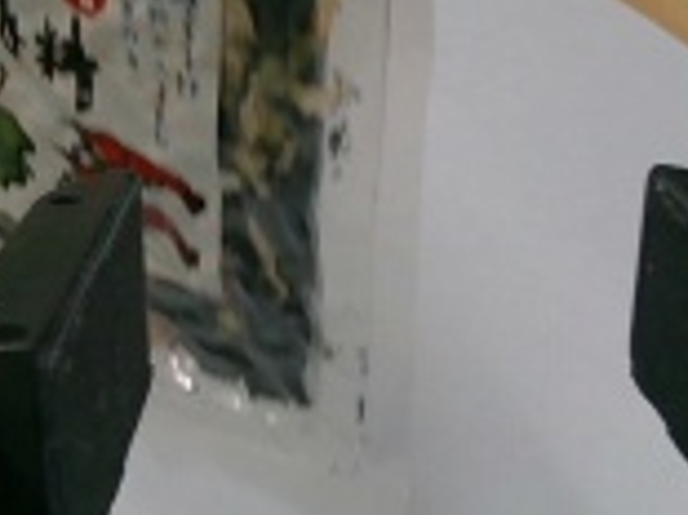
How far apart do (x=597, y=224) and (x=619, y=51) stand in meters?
0.149

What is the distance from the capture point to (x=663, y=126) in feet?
1.521

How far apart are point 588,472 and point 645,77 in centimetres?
25.1

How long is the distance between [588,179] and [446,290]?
0.328 ft

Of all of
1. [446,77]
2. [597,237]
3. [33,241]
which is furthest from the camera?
[446,77]

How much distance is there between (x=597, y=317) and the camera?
369 millimetres

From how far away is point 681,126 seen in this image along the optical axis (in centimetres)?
46.4

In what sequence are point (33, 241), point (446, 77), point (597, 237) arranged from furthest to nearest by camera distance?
point (446, 77) → point (597, 237) → point (33, 241)

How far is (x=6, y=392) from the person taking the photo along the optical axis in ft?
0.225

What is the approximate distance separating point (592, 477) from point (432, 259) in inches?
4.27

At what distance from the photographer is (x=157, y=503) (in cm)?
30.3

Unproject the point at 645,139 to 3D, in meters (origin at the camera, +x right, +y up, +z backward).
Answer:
(0.141, 0.056, -0.455)

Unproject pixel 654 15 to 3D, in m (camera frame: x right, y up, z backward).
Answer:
(0.186, 0.146, -0.574)

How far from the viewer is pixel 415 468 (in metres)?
0.316

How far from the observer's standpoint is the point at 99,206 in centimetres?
9.2

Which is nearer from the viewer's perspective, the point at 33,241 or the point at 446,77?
the point at 33,241

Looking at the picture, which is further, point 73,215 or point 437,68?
point 437,68

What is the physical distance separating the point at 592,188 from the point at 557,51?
119 mm

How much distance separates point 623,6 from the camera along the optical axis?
1.810ft

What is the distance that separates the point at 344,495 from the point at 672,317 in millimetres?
225

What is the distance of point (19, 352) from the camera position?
0.224 ft

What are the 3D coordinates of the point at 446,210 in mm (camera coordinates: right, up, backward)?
(43, 21, -413)
